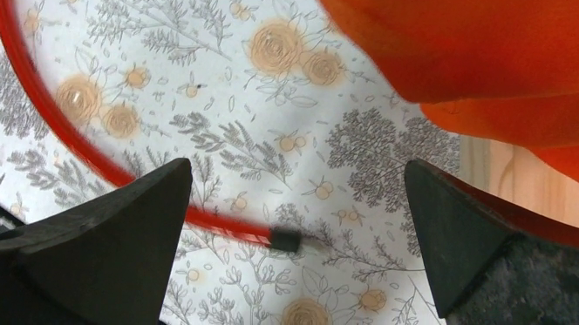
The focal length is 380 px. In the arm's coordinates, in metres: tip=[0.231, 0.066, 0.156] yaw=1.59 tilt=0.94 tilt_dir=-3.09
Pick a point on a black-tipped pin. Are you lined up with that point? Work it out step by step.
Black-tipped pin: at (284, 240)
Going straight down, the gripper lands at: (310, 155)
Error right in the picture ≈ -0.021 m
Error up in the picture ≈ -0.067 m
Picture right, in the arm's axes = (cos(yaw), sin(yaw)) = (cos(1.59), sin(1.59)) = (-0.019, 1.000)
Picture up, in the arm's axes = (-sin(yaw), cos(yaw)) = (-1.000, -0.019)
Move = error right × picture right + error up × picture up = -0.021 × (-0.019, 1.000) + (-0.067) × (-1.000, -0.019) = (0.067, -0.020) m
New position = tip + move = (0.231, 0.066) + (0.067, -0.020) = (0.298, 0.046) m
Length of the move = √(0.067² + (-0.020)²) = 0.070 m
Lined up (within 0.02 m)? 0.070 ≥ 0.02, so no
